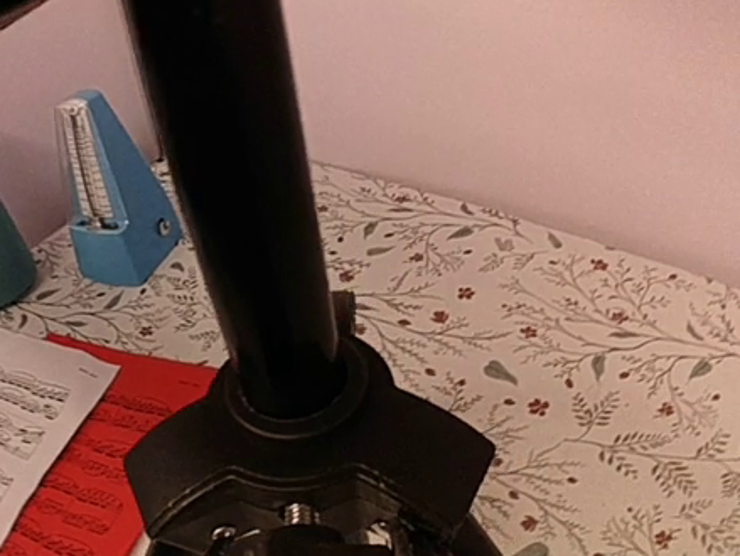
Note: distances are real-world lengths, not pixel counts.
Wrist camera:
Measured point to point, the spot at (x=7, y=196) and the spot at (x=493, y=187) are 621 millimetres apart.
The spot at (x=717, y=351) lies at roughly 451 millimetres from the camera.
The depth of the spot at (x=493, y=187) is 630 millimetres.
Going straight from the spot at (x=29, y=112) to the spot at (x=717, y=209) covers 824 millimetres.
Of the spot at (x=717, y=209) and the spot at (x=145, y=516), the one with the larger depth is the spot at (x=717, y=209).
